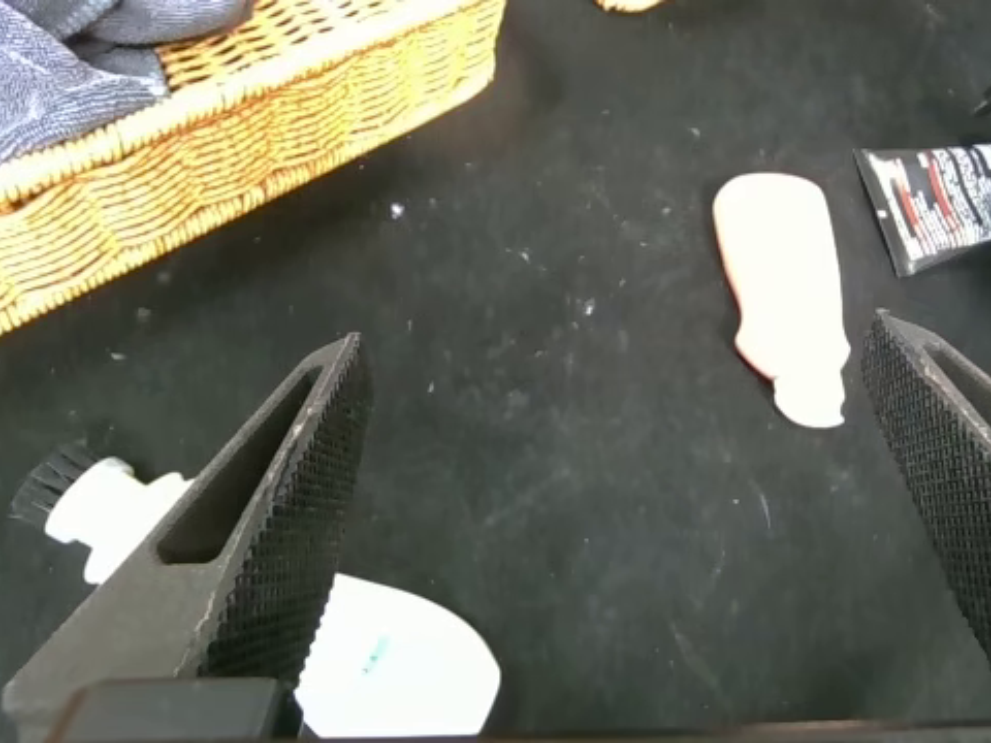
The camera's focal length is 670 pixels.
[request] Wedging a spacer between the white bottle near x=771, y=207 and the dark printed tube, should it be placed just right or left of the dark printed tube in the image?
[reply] left
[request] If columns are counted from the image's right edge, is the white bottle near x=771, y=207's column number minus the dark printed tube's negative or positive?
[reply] positive
